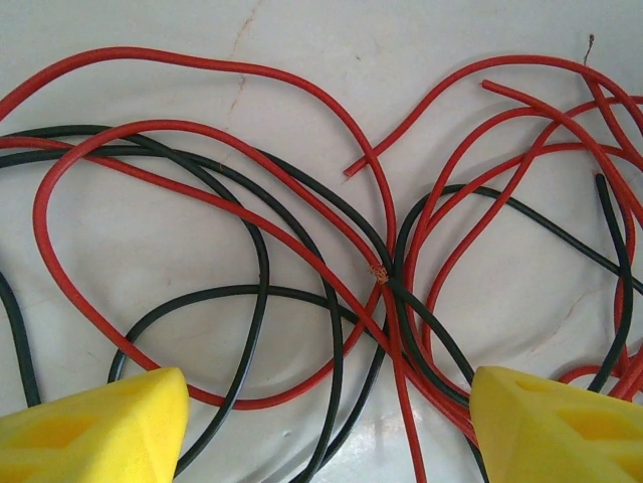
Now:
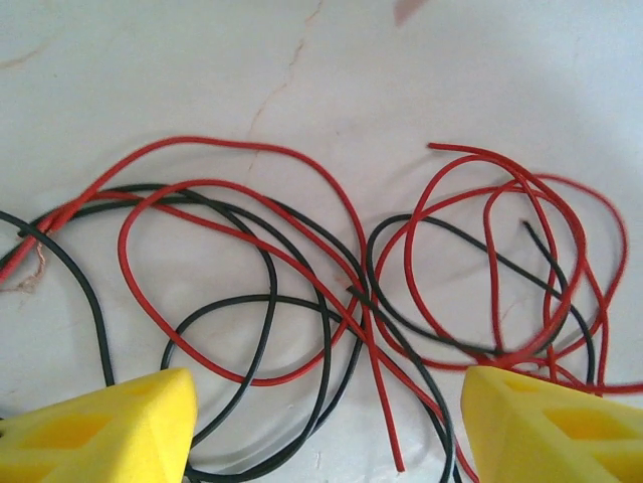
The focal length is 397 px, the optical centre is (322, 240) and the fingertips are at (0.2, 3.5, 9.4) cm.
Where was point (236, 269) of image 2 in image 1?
[212, 249]
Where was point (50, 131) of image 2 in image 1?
out of view
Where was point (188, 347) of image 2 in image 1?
[144, 359]
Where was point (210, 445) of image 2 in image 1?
out of view
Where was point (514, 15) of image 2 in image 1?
out of view
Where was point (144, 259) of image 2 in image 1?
[78, 235]
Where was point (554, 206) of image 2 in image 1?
[638, 169]
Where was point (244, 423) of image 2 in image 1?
[227, 454]
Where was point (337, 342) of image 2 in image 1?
[351, 350]
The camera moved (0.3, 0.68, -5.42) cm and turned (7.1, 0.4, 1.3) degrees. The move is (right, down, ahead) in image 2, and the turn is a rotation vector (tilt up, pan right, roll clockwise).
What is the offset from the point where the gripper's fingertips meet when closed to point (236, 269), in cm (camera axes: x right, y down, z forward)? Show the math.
In image 1: (212, 249)
Lens distortion: small
Corrected for the turn = (212, 249) rotated by (-7.1, -0.4, -1.3) degrees = (209, 301)
Shift in y = 301 - 269 = 32 px
Pixels from centre = 301 - 240 = 61 px
Depth = (focal length × move down - pixels from centre × move ahead) / shift = (397 × 0.68 - 61 × (-5.42)) / 32 = (269.96 - (-330.62)) / 32 = 600.58 / 32 = 18.8 cm
Right of the camera = (x - centre x) × depth / focal length = (236 - 322) × 18.8 / 397 = -4.1 cm
Down from the camera = (y - centre y) × depth / focal length = (269 - 240) × 18.8 / 397 = 1.4 cm
Offset = (right, down, depth) - fingertips = (-4.1, 1.4, 18.8) - (0.2, 3.5, 9.4) = (-4.3, -2.1, 9.4) cm
Is that point where the fingertips would close? no
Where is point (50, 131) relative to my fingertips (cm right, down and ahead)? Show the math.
In image 1: out of view, so can't triangulate
Depth by eye ≈ 17.5 cm
Right of the camera ≈ -12.2 cm
Down from the camera ≈ -4.9 cm
Offset = (right, down, depth) - fingertips = (-12.2, -4.9, 17.5) - (0.2, 3.5, 9.4) = (-12.4, -8.4, 8.1) cm
Is that point where the fingertips would close? no
